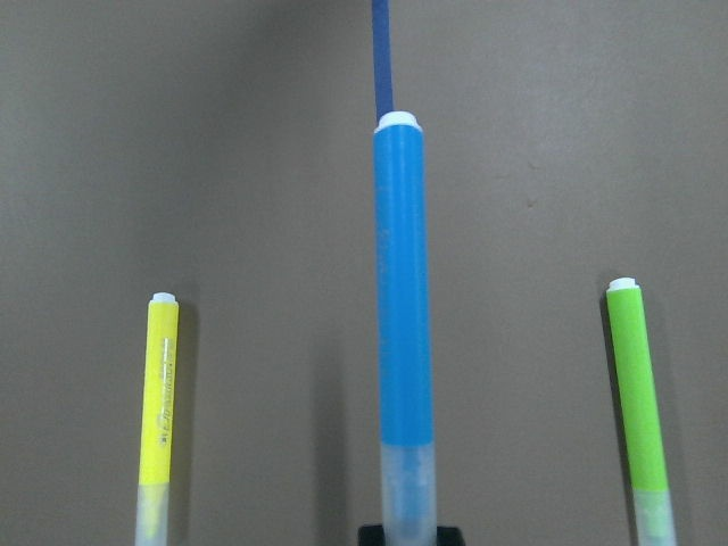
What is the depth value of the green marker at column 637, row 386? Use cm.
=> It's roughly 24.2 cm from the lens.
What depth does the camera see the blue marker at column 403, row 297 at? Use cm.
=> 14.6 cm.
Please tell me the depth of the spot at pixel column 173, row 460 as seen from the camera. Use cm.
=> Roughly 27.6 cm from the viewpoint.
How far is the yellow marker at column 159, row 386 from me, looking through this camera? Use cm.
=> Somewhere near 27.2 cm.
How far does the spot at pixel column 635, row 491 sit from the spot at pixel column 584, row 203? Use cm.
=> Around 14.2 cm.
